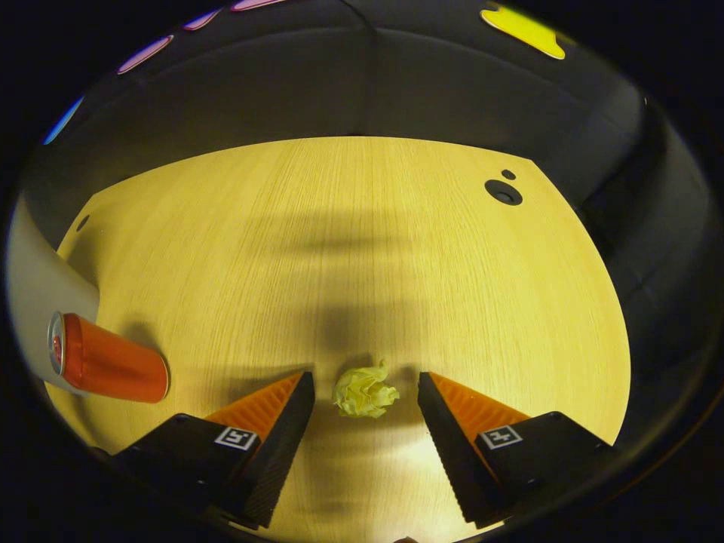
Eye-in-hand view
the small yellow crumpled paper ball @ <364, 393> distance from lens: 13 centimetres
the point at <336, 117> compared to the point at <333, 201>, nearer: the point at <333, 201>
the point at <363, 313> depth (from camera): 18 centimetres
